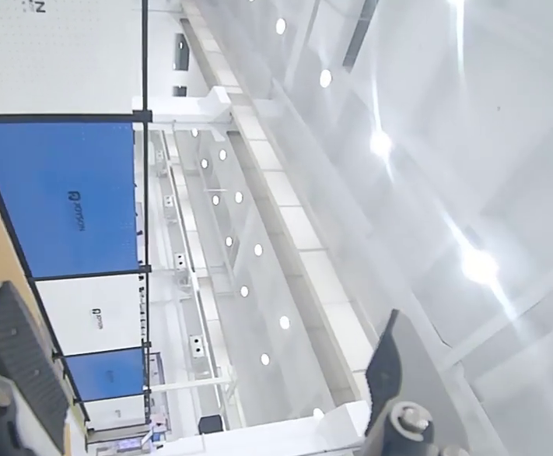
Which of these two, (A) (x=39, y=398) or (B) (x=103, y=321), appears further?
(B) (x=103, y=321)

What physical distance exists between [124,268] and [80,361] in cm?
165.7

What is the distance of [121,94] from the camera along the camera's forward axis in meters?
2.185

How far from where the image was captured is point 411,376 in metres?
0.100

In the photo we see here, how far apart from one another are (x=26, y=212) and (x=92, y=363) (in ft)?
7.641

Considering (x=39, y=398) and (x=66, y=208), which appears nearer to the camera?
(x=39, y=398)

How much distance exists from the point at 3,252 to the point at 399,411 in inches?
15.21

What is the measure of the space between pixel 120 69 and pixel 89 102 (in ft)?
0.856

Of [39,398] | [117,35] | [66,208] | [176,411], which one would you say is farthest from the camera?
[176,411]

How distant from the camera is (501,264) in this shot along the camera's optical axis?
430.9 centimetres

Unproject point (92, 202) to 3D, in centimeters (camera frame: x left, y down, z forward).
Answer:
(129.3, -20.2, 253.1)

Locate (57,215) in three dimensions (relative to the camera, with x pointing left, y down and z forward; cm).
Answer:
(156.6, -11.6, 250.5)

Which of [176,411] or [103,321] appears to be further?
[176,411]

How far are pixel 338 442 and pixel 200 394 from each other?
269.5 centimetres

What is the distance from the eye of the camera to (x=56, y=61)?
6.368 feet

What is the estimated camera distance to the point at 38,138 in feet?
6.962

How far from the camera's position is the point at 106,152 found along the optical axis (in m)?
2.344

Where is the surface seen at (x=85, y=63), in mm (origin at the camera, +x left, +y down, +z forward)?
(1027, -904, 2008)

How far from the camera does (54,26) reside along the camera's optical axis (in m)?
1.845

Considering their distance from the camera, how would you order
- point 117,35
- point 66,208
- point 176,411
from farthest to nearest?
point 176,411 > point 66,208 > point 117,35

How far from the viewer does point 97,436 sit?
4894mm

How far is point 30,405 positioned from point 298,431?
636.9 cm

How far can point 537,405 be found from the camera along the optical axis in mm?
3843
